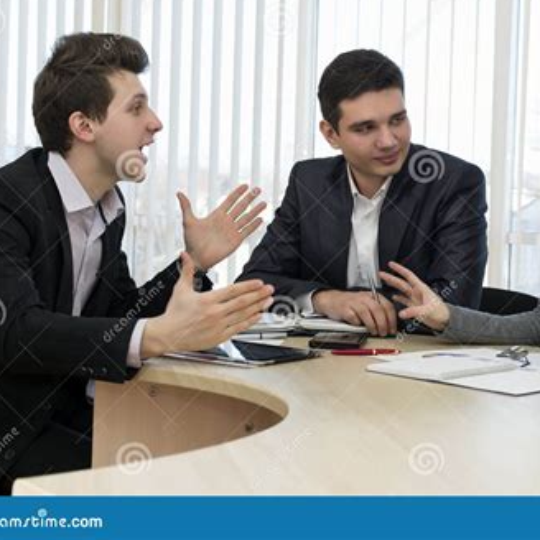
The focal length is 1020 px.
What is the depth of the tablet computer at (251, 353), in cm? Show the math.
Edge pixels: (165, 355), (318, 355)
True size across the line of sight ~ 32.1 cm
Size in pixels = 318 - 165 = 153 px
Distance from the camera = focal length * true size / size in pixels = 1020 * 32.1 / 153 = 214.0 cm
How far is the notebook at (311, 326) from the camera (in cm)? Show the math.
Edge pixels: (239, 334), (366, 333)
True size across the line of sight ~ 32.0 cm
Size in pixels = sqrt((366 - 239)**2 + (334 - 333)**2) = 127 px
Distance from the camera = focal length * true size / size in pixels = 1020 * 32.0 / 127 = 257.0 cm
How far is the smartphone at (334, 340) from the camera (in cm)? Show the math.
Edge pixels: (308, 340), (365, 340)
True size across the line of sight ~ 13.0 cm
Size in pixels = 365 - 308 = 57 px
Distance from the camera = focal length * true size / size in pixels = 1020 * 13.0 / 57 = 232.6 cm
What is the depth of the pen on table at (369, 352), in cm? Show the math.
Edge pixels: (330, 352), (399, 352)
True size across the line of sight ~ 15.2 cm
Size in pixels = 399 - 330 = 69 px
Distance from the camera = focal length * true size / size in pixels = 1020 * 15.2 / 69 = 224.7 cm
